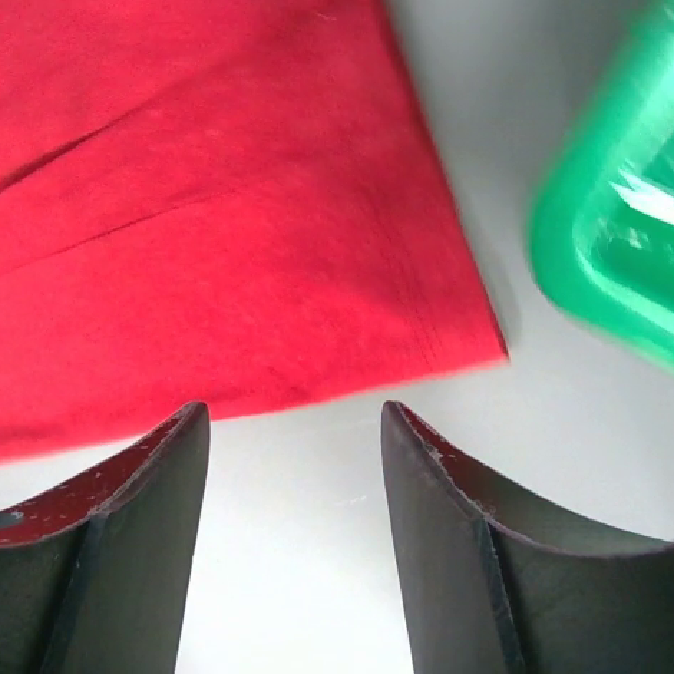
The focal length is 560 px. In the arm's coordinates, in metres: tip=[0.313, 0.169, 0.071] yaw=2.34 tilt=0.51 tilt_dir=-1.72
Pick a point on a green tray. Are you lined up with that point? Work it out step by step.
Green tray: pixel (650, 218)
Going straight down, the gripper lands at: (347, 323)
Gap right in the image ≈ 0.083 m
Gap up in the image ≈ 0.048 m
Image right, in the arm's axes = (cos(yaw), sin(yaw)) = (cos(2.34), sin(2.34)) = (-0.696, 0.718)
Image up, in the arm's axes = (-sin(yaw), cos(yaw)) = (-0.718, -0.696)
Move = gap right × image right + gap up × image up = 0.083 × (-0.696, 0.718) + 0.048 × (-0.718, -0.696) = (-0.092, 0.026) m
Target = tip + move = (0.313, 0.169) + (-0.092, 0.026) = (0.221, 0.195) m
Distance to move = √((-0.092)² + 0.026²) = 0.096 m
Lined up (within 0.02 m)? 0.096 ≥ 0.02, so no
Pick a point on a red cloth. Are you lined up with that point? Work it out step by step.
Red cloth: pixel (134, 201)
Going straight down, the gripper lands at: (347, 323)
Gap right in the image ≈ -0.078 m
Gap up in the image ≈ 0.038 m
Image right, in the arm's axes = (cos(yaw), sin(yaw)) = (cos(2.34), sin(2.34)) = (-0.696, 0.718)
Image up, in the arm's axes = (-sin(yaw), cos(yaw)) = (-0.718, -0.696)
Move = gap right × image right + gap up × image up = -0.078 × (-0.696, 0.718) + 0.038 × (-0.718, -0.696) = (0.027, -0.082) m
Target = tip + move = (0.313, 0.169) + (0.027, -0.082) = (0.340, 0.087) m
Distance to move = √(0.027² + (-0.082)²) = 0.086 m
Lined up (within 0.02 m)? 0.086 ≥ 0.02, so no
